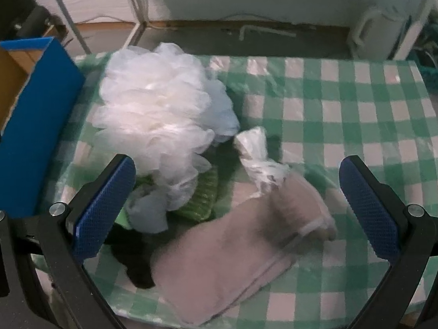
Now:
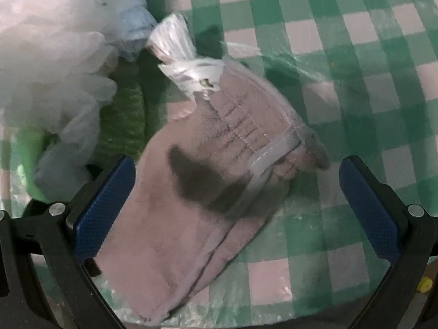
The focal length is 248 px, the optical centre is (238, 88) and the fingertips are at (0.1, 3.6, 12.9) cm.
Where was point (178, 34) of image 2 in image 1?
[259, 142]
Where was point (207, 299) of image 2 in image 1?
[237, 312]
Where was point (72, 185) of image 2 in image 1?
[161, 224]
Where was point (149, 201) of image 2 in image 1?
[224, 242]
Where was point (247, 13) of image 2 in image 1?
[300, 131]
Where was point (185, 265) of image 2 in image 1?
[234, 286]
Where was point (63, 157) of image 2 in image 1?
[160, 202]
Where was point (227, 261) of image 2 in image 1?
[260, 287]
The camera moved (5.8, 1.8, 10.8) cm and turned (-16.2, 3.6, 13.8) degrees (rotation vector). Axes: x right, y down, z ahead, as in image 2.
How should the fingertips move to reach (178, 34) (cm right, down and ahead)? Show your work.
Same point in image 1: (259, 142)
Lens distortion: small
Corrected for the turn = (259, 142) rotated by (16.2, -3.6, -13.8) degrees = (247, 67)
Disparity in x = 247 - 178 = 69 px
Pixels from centre = 247 - 238 = 9 px
Depth = (focal length · move right - pixels from centre · move ahead) / disparity = (248 · 5.8 - 9 · 10.8) / 69 = (1438.4 - 97.2) / 69 = 1341.2 / 69 = 19.4 cm
Right of the camera = (x - centre x) · depth / focal length = (178 - 238) · 19.4 / 248 = -4.7 cm
Down from the camera = (y - centre y) · depth / focal length = (34 - 88) · 19.4 / 248 = -4.2 cm
From the fingertips = (right, down, depth) - fingertips = (-4.7, -4.2, 19.4) - (0.1, 3.6, 12.9) = (-4.8, -7.8, 6.5) cm
Would closing now pinch that exact spot? no
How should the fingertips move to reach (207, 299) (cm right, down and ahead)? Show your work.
Same point in image 1: (237, 312)
Lens distortion: too large to triangulate
Estimated depth ≈ 13.6 cm
Right of the camera ≈ -2.3 cm
Down from the camera ≈ 16.0 cm
From the fingertips = (right, down, depth) - fingertips = (-2.3, 16.0, 13.6) - (0.1, 3.6, 12.9) = (-2.4, 12.4, 0.7) cm
Would closing now pinch that exact spot? no
